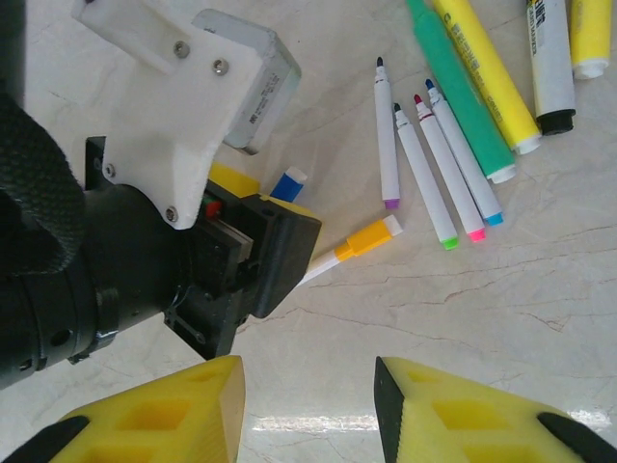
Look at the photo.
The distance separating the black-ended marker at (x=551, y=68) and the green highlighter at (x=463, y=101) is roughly 4.1 centimeters.
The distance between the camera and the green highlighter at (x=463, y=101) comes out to 19.7 centimeters.
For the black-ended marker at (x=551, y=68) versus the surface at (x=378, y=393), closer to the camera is the surface at (x=378, y=393).
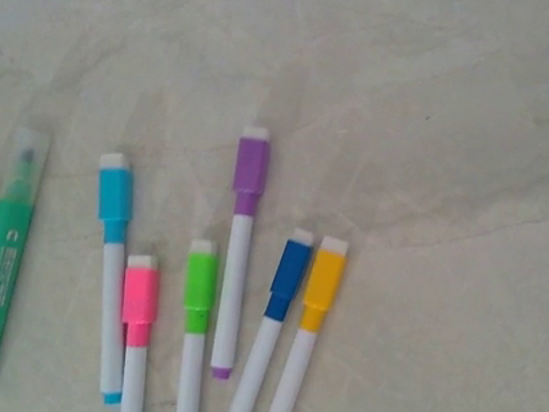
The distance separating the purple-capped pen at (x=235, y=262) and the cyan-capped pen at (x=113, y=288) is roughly 5.8 centimeters.
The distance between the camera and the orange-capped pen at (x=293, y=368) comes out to 21.8 centimeters.
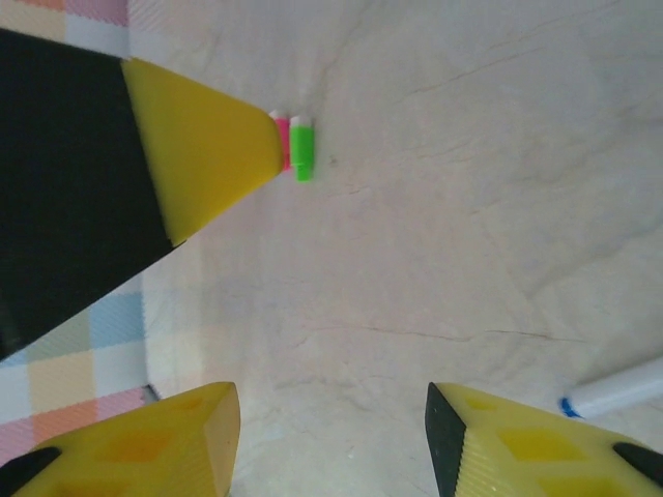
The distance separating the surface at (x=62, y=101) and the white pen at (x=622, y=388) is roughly 17.1 centimeters.
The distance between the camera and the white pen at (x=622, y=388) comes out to 13.3 centimeters.
